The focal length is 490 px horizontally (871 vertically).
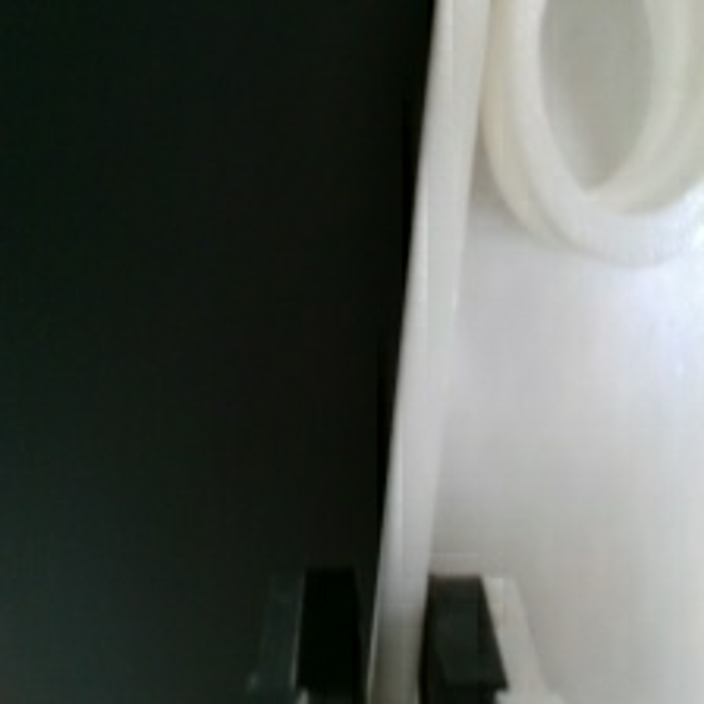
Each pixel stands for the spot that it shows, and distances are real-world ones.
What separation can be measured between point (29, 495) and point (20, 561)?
0.011 meters

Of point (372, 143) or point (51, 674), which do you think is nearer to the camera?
point (372, 143)

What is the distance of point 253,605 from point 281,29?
8.0 cm

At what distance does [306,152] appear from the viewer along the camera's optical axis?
116 mm

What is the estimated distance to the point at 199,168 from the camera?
0.120 metres

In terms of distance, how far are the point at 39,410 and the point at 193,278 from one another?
0.049 meters

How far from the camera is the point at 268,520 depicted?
0.410 feet

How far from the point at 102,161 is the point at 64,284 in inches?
0.83

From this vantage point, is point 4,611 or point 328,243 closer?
point 328,243

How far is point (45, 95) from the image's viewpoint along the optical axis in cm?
12.5

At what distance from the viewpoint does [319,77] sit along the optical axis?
114mm

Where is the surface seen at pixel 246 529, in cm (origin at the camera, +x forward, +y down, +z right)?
(12.6, 2.6, -2.8)

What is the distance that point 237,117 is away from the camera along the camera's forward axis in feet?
0.386

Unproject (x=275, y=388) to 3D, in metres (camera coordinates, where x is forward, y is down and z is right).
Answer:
(0.122, 0.006, -0.020)

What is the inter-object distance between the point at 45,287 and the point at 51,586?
0.046m

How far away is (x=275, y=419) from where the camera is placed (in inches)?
4.82

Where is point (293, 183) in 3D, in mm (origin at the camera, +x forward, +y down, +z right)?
(117, -22, -15)

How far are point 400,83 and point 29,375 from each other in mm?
106

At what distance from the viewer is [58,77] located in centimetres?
12.4

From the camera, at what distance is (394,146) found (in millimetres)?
113

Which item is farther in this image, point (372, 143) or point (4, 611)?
point (4, 611)
